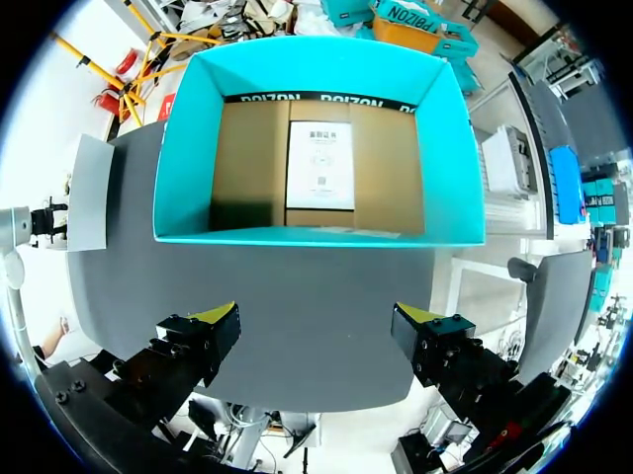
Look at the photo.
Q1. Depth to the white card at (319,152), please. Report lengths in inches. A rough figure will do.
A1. I'd estimate 14 in.

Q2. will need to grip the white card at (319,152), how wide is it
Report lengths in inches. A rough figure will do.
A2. Roughly 4 in.

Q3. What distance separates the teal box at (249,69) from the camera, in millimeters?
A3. Depth: 247 mm.

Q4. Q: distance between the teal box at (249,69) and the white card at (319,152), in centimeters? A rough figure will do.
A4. About 20 cm, straight-line.

